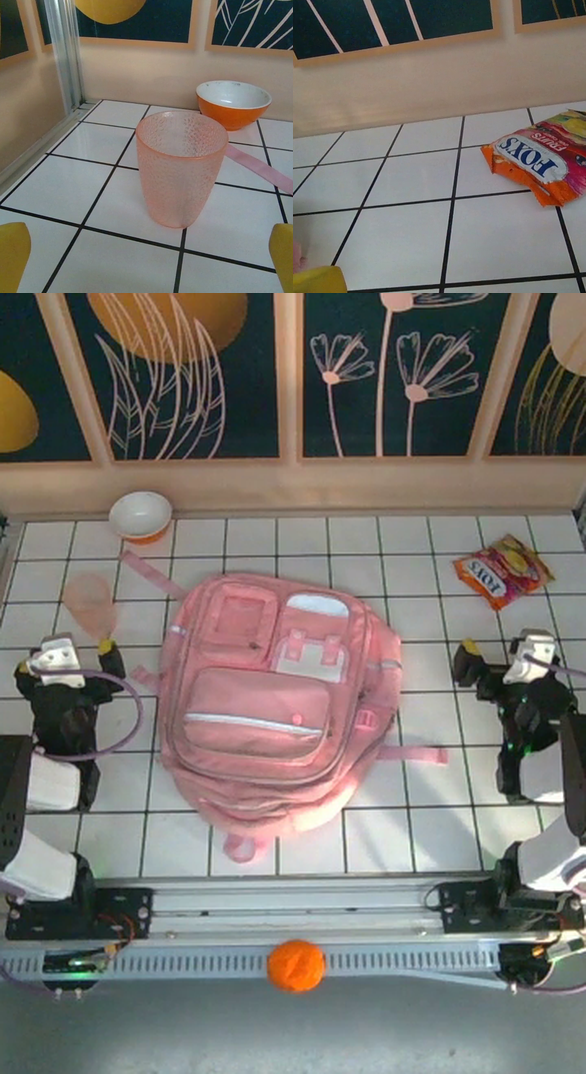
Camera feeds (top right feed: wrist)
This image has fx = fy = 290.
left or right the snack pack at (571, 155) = Right
